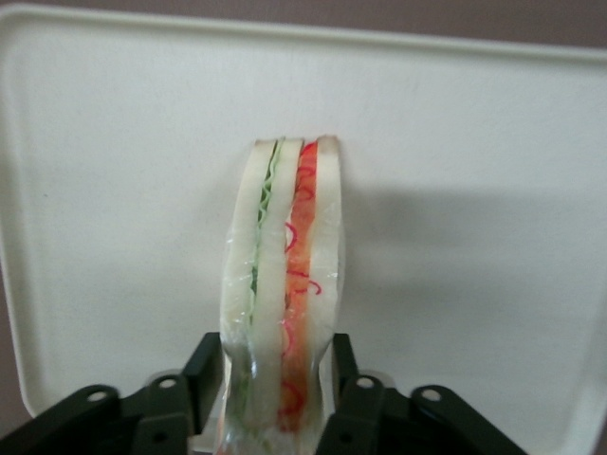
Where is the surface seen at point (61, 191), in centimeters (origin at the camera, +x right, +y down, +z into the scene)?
(-14.5, -2.5, 21.7)

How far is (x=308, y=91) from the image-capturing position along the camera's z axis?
0.647ft

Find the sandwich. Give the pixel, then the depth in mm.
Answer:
(284,264), 150 mm

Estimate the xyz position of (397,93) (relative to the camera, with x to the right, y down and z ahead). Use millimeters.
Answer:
(49, -74, 196)

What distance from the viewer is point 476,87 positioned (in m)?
0.193

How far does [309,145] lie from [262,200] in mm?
51

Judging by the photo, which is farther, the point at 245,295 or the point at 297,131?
the point at 297,131

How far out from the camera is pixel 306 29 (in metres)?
0.189

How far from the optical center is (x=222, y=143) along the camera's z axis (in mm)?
206

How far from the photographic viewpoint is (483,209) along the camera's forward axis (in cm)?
21.1

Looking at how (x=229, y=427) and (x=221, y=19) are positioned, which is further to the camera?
(x=221, y=19)

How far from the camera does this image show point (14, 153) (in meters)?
0.211

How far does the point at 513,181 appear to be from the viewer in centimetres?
20.6

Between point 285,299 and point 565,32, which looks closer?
point 285,299

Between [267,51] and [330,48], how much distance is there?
0.108 ft

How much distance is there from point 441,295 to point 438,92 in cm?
11.8

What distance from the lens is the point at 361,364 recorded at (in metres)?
0.241

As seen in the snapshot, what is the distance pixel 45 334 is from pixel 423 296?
24.9cm

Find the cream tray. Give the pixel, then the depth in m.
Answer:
(475, 141), 0.201 m
